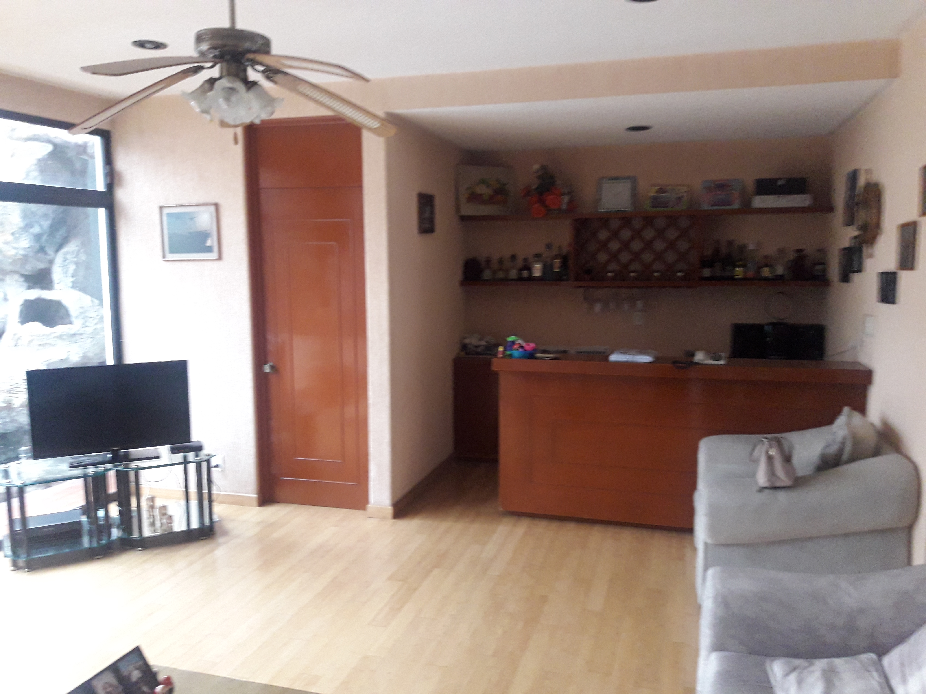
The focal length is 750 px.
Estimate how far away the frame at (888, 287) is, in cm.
377.1
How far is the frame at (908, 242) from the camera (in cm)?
346.2
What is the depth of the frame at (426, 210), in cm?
521.2
